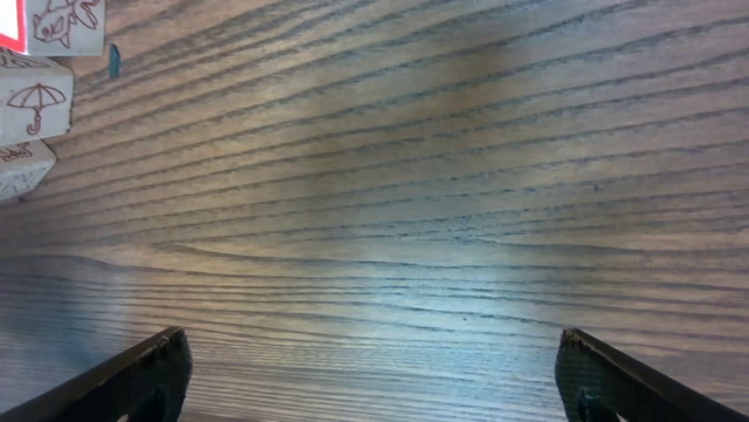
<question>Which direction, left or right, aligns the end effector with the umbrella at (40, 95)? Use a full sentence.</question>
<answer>From the hand's current position, the umbrella at (40, 95) is to the left.</answer>
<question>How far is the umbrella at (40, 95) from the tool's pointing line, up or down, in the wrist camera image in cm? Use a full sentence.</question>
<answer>In the eye-in-hand camera, the up/down gap between the gripper's aim and the umbrella at (40, 95) is 5.0cm up.</answer>
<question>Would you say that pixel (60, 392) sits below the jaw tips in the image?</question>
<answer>Yes.</answer>
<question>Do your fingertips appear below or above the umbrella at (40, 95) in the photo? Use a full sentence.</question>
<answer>The fingertips appear below the umbrella at (40, 95) in the photo.</answer>
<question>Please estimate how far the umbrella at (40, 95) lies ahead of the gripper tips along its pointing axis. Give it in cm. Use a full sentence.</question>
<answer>The along-axis distance from the fingertips to the umbrella at (40, 95) works out to 8.1cm.</answer>
